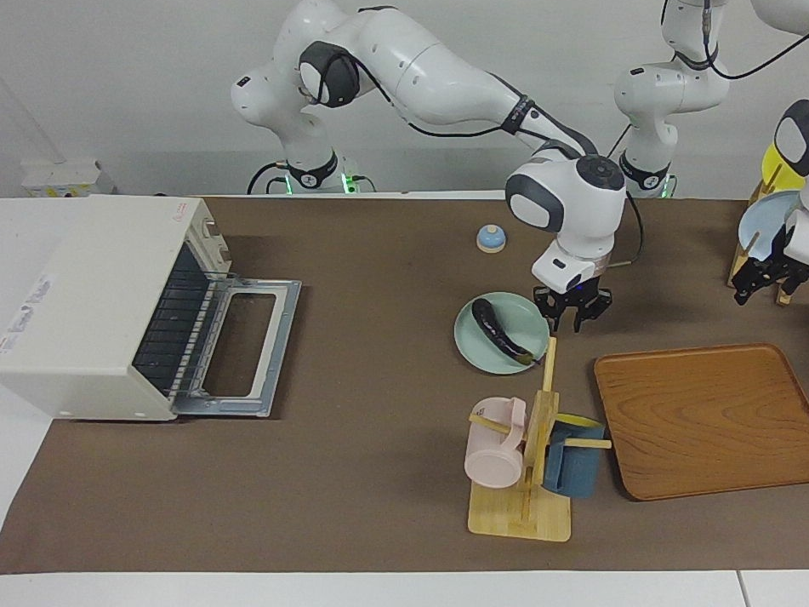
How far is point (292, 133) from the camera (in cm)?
115.4
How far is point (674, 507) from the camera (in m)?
0.84
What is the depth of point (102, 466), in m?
0.87
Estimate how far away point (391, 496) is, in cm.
84.7
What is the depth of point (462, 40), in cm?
155.9
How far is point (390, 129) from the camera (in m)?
1.81
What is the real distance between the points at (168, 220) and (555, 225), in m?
0.67
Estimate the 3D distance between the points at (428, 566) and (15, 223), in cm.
118.2
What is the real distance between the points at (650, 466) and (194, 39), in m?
1.65
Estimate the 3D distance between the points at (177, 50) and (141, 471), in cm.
127.7
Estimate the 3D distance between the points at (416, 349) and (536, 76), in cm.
108.2
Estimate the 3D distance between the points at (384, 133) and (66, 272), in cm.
116.7
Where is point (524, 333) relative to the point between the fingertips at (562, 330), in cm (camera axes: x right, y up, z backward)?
-6.8, -0.8, -4.7
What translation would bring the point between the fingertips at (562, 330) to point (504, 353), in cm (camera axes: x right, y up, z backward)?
-11.0, -4.4, -1.1
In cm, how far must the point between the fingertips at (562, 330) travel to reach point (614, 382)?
13.3
